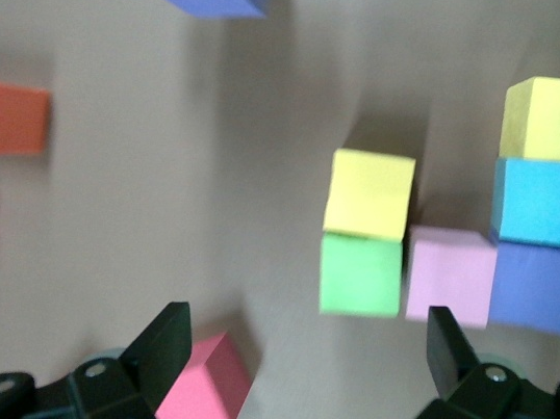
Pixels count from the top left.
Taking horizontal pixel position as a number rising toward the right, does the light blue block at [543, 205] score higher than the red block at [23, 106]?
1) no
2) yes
2) yes
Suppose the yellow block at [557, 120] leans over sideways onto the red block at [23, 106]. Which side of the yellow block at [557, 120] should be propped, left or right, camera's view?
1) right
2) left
2) left
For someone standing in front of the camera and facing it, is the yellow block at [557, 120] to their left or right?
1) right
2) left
2) left
